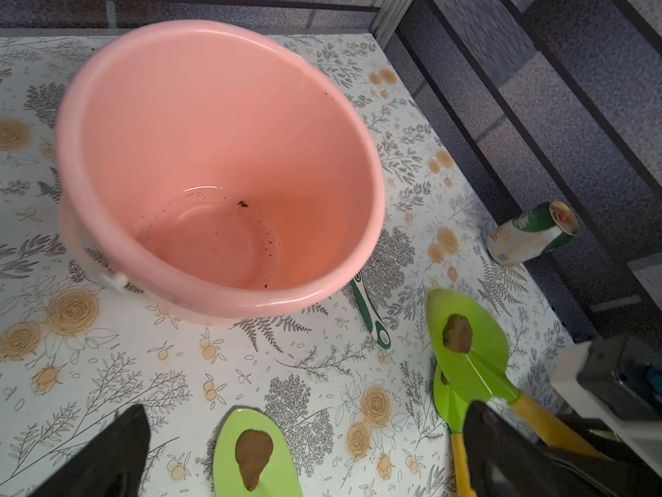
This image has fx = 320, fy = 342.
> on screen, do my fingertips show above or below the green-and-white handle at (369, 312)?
below
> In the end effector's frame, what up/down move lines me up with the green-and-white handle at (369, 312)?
down 0.176 meters
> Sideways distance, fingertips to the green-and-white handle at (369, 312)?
right 0.084 meters
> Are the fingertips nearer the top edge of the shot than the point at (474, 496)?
yes
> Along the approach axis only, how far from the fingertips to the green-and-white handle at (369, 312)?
0.257 meters
